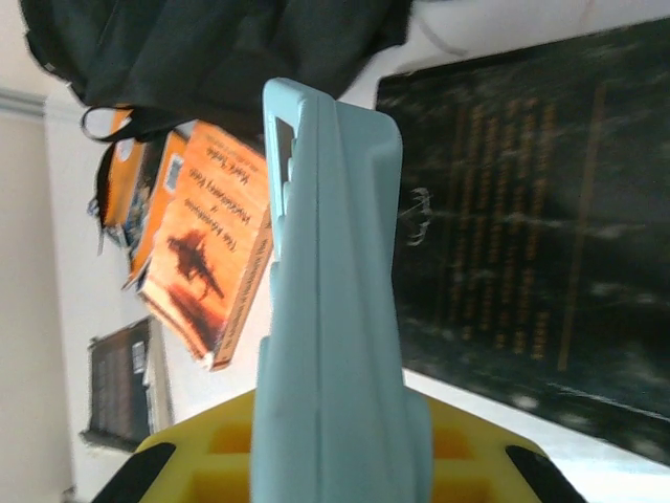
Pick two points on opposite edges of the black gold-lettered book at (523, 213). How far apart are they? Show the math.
Physical size ~ 14.3 cm
Endpoints: (523, 49), (523, 408)
Apparent size = 408 - 49 = 359 px
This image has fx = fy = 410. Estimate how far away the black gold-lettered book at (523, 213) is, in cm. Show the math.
Distance from the camera = focal length * physical size / apparent size = 410 * 14.3 / 359 = 16.3 cm
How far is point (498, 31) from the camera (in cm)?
18.3
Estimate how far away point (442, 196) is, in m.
0.186
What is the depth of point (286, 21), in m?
0.200
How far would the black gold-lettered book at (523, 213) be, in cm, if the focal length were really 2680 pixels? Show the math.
Distance from the camera = focal length * physical size / apparent size = 2680 * 14.3 / 359 = 106.8 cm
